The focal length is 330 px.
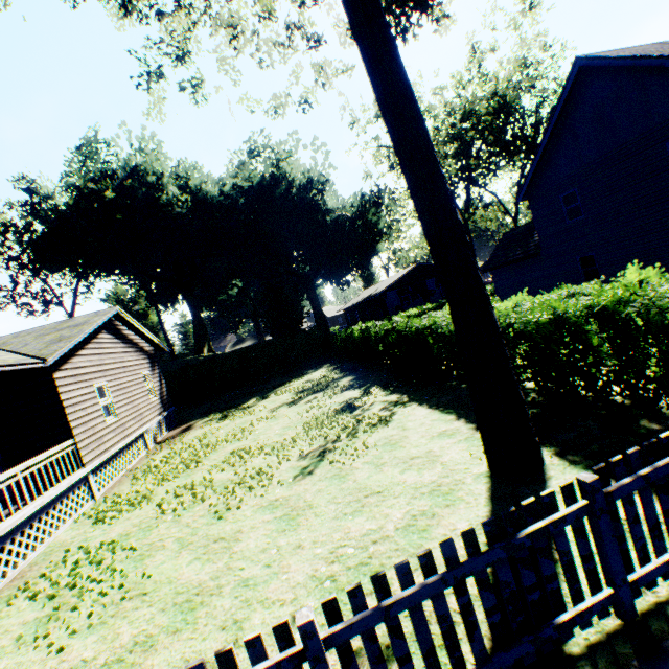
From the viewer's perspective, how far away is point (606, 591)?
2852 mm

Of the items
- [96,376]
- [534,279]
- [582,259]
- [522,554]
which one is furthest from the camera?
[534,279]

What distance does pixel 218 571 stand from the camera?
5191mm

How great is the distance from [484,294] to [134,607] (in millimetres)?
7103

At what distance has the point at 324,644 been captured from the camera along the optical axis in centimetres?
233

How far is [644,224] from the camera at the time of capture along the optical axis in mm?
15125

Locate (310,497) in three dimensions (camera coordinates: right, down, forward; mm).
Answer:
(-463, 3202, 6590)

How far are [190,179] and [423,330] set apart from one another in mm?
35133

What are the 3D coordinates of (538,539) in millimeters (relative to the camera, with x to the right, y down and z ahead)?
(1650, 1659, 2701)

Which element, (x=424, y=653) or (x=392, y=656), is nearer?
(x=424, y=653)

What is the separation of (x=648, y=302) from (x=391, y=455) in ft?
16.9

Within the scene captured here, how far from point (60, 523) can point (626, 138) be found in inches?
987

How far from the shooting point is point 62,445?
385 inches

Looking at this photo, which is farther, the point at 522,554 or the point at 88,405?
the point at 88,405

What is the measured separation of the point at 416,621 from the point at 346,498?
3754 millimetres

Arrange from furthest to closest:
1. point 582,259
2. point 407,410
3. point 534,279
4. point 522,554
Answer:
point 534,279 → point 582,259 → point 407,410 → point 522,554

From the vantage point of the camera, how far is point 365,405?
466 inches

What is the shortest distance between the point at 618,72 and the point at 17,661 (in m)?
24.8

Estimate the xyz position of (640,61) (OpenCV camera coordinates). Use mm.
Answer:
(12040, -10764, 13172)

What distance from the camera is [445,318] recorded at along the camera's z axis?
10570mm

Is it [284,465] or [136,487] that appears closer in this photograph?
[284,465]

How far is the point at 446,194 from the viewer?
5.18m

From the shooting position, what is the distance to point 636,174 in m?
14.9
